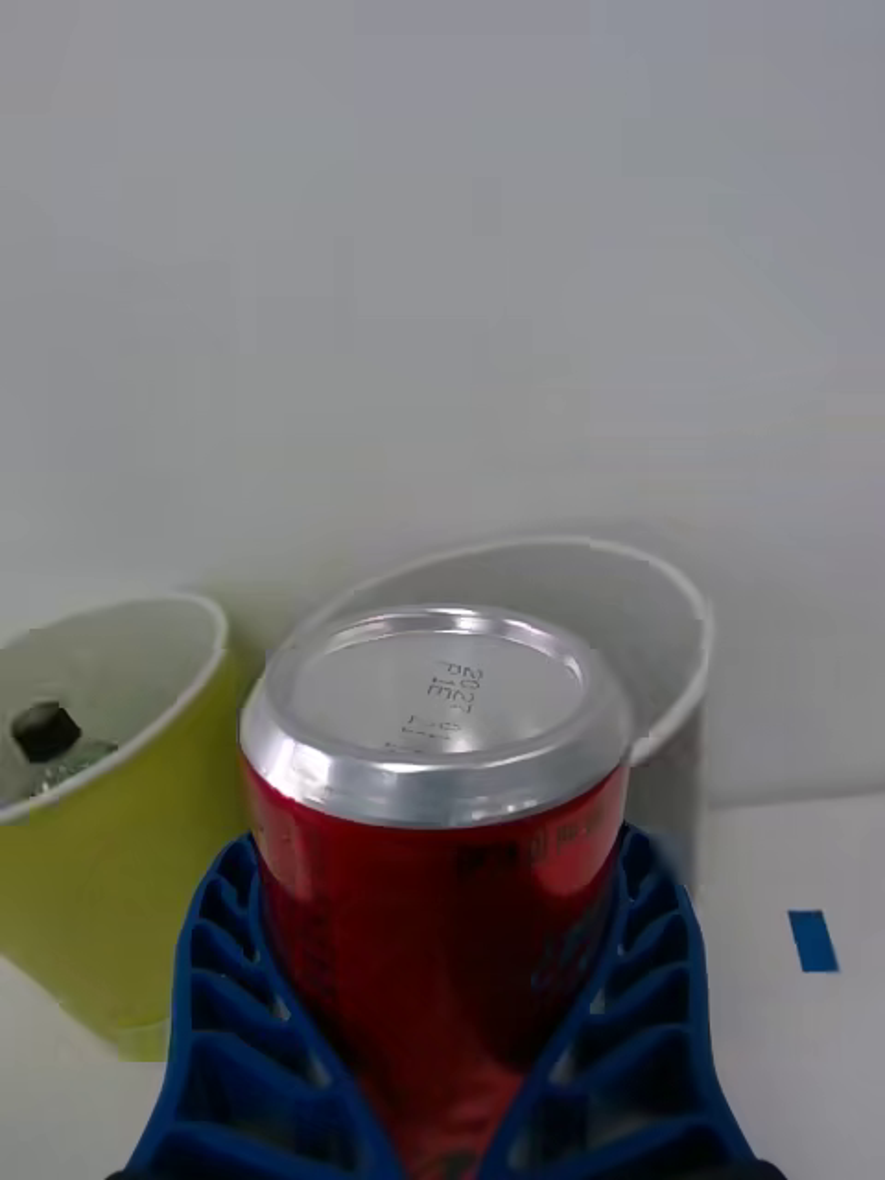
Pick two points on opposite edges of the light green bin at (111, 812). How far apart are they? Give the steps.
Real size ≈ 28.5 cm
Opposite edges: (124, 603), (124, 1059)
Size in the image = 1059 − 603 = 456 px
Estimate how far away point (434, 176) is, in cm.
34.1
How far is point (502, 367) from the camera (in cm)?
36.8
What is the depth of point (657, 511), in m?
0.397
